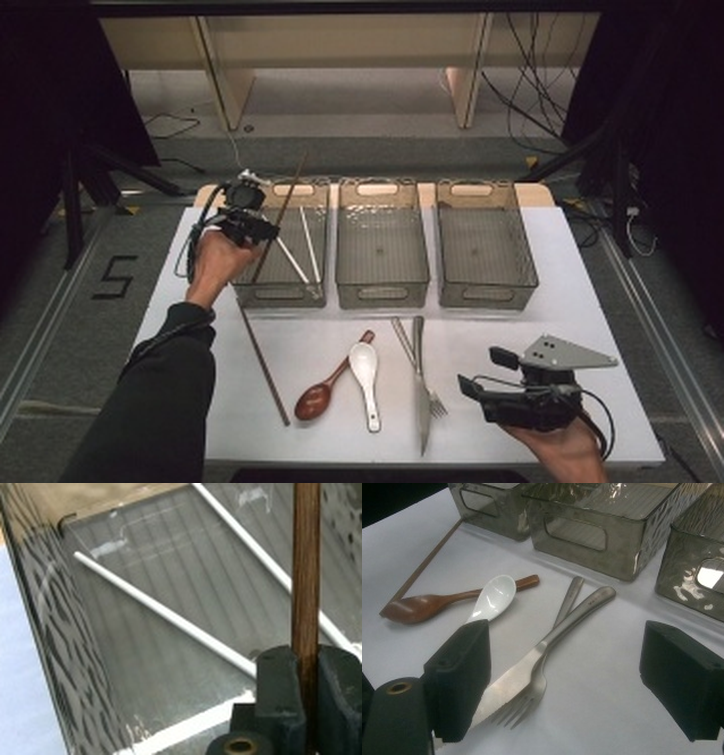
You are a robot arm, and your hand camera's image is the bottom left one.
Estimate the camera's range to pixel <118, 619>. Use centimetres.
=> Approximately 23.8 centimeters.
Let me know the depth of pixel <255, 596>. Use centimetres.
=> Approximately 22.9 centimeters.
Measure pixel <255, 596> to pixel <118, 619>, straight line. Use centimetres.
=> Approximately 7.6 centimeters.
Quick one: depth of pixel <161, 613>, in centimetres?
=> Approximately 23.2 centimeters.
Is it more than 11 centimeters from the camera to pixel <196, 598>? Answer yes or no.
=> Yes.
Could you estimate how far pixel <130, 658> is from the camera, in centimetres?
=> Approximately 22.8 centimeters.
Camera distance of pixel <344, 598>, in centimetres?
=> Approximately 21.9 centimeters.
